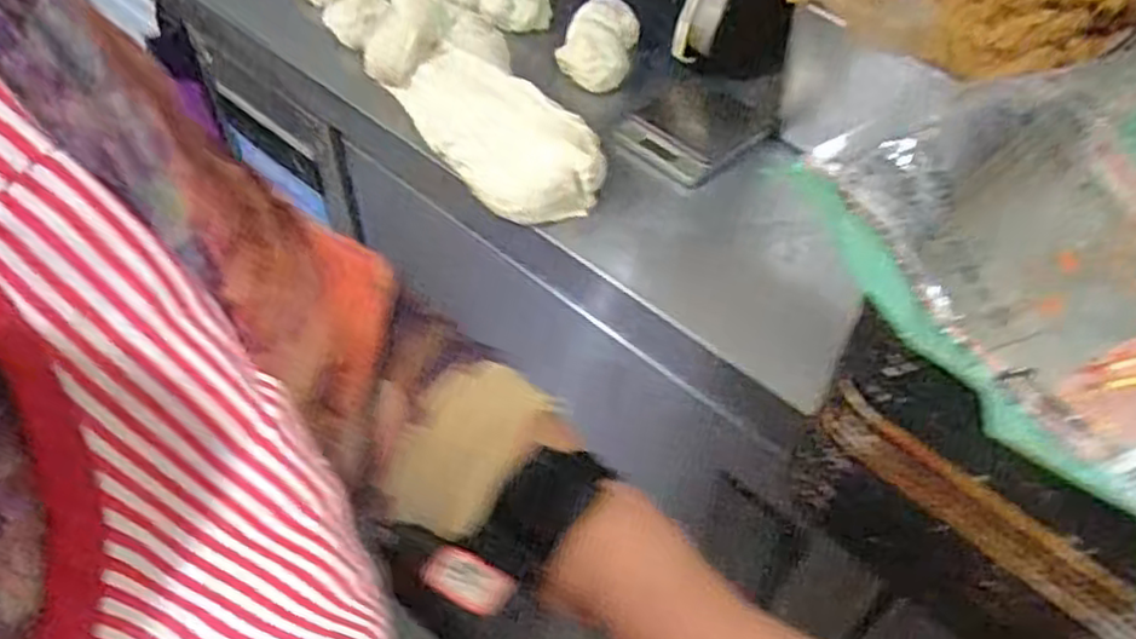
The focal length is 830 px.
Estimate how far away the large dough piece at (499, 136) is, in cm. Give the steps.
Edge pixels: (430, 58), (588, 215)
Actual span ≈ 20.9 cm
Span in the image = √((588 - 430)² + (215 - 58)²) = 223 px
Distance = focal length · actual span / span in the image = 830 · 20.9 / 223 = 77.8 cm
